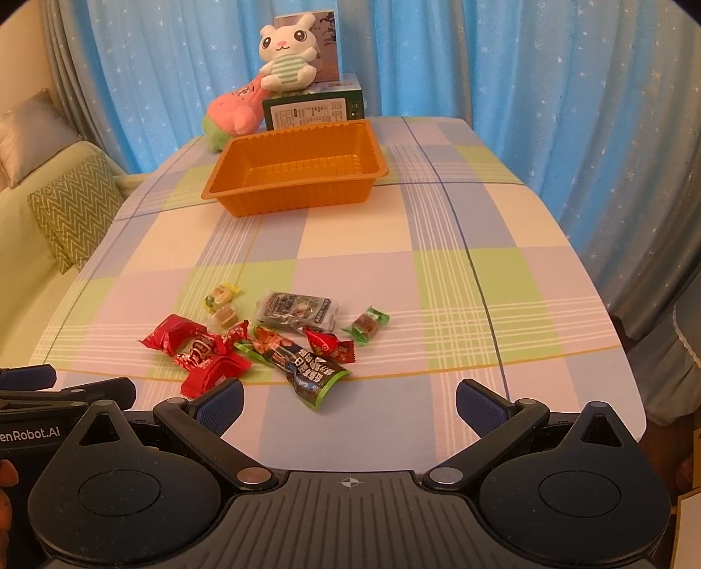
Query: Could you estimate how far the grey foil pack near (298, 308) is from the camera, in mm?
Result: 324 mm.
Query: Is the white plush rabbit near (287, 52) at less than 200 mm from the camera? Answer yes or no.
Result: No.
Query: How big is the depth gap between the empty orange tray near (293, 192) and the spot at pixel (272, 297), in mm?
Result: 103 mm.
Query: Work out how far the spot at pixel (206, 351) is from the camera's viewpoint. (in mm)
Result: 305 mm.
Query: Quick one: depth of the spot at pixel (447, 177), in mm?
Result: 522 mm.
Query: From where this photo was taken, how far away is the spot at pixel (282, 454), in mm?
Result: 248 mm.
